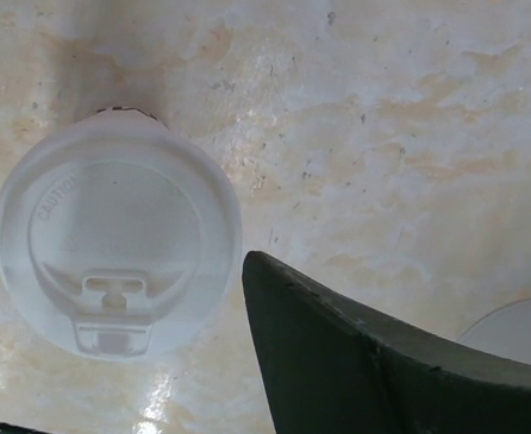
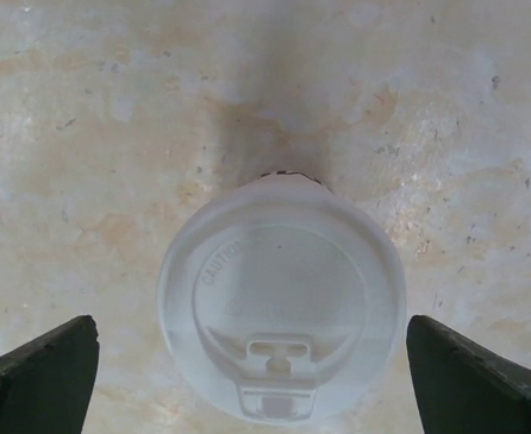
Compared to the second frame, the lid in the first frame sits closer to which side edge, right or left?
left

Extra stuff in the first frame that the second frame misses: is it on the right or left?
right

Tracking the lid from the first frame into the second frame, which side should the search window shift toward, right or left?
right

